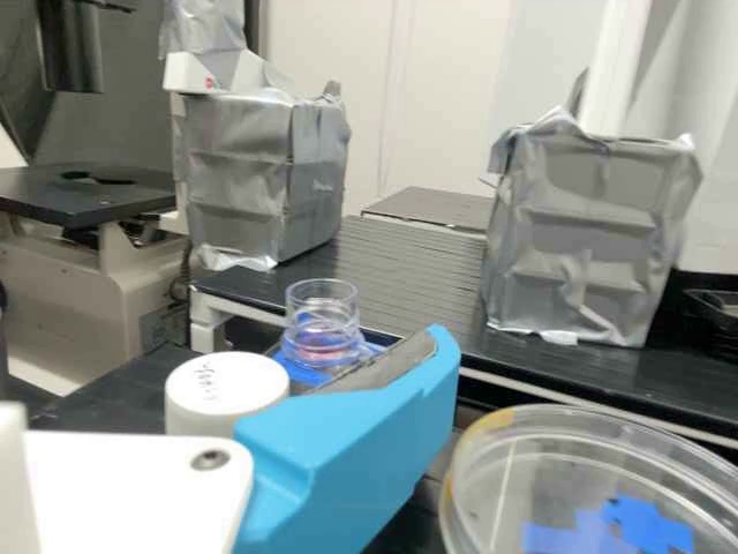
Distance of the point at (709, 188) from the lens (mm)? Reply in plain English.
Measured from the camera, the point at (709, 188) is 284 mm away.
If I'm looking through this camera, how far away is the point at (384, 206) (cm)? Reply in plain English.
Seen from the camera, the point at (384, 206) lies at a depth of 60.9 cm.
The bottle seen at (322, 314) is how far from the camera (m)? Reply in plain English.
Looking through the camera, the bottle seen at (322, 314) is about 0.230 m away.
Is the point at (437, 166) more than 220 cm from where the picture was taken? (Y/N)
N.
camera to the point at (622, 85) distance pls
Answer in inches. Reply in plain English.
Relative to the camera, the point at (622, 85) sits at a depth of 9.8 in.
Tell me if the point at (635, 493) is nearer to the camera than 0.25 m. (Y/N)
Y.
